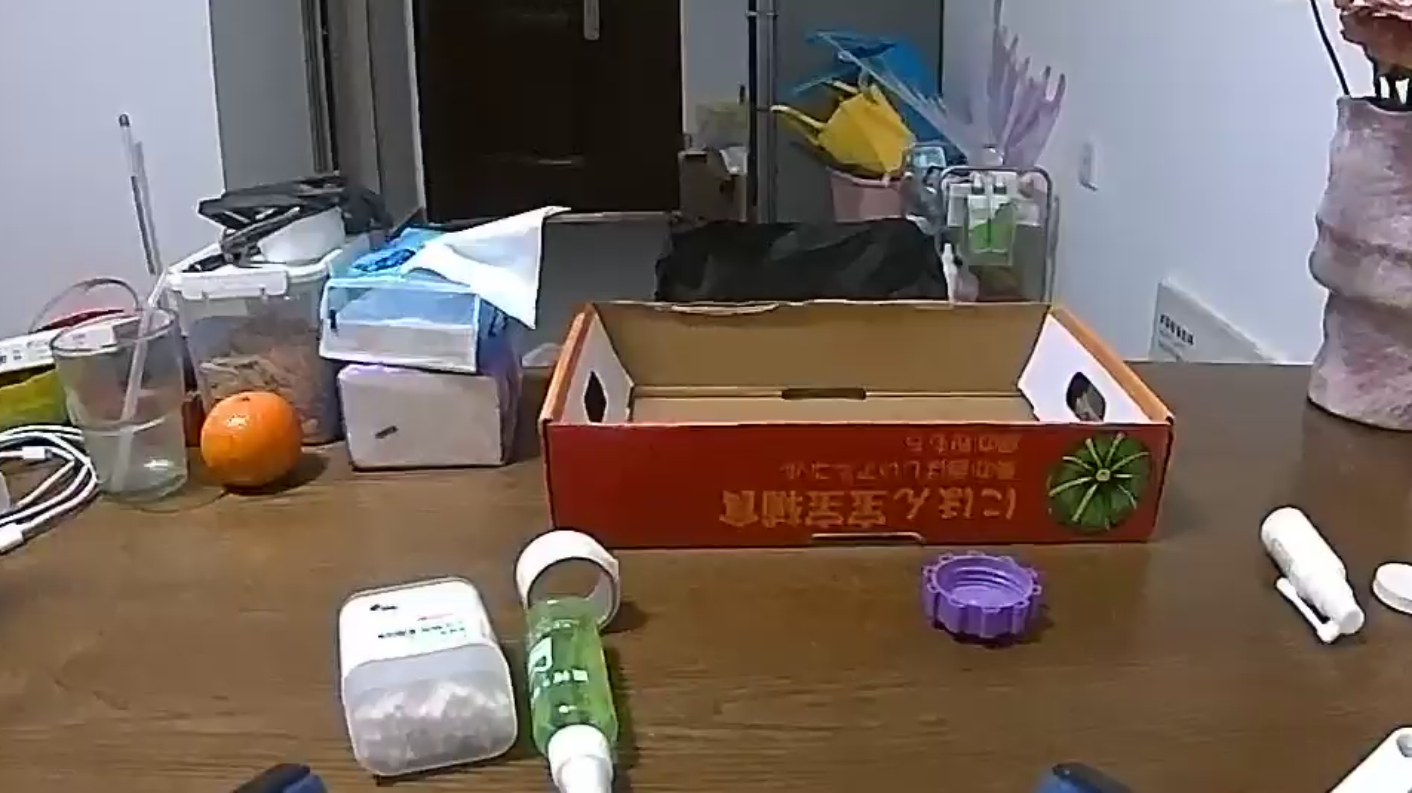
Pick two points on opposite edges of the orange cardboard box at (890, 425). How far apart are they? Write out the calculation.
Real size ≈ 33.2 cm
Opposite edges: (542, 425), (1170, 425)
Size in the image = 1170 - 542 = 628 px
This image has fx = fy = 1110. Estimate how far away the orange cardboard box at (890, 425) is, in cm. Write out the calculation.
Depth = focal length · real size / size in the image = 1110 · 33.2 / 628 = 58.7 cm
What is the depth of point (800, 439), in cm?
56.0
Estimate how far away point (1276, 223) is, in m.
1.34
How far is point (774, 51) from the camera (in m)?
3.09
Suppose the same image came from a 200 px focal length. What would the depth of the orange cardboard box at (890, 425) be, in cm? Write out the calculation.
Depth = focal length · real size / size in the image = 200 · 33.2 / 628 = 10.6 cm
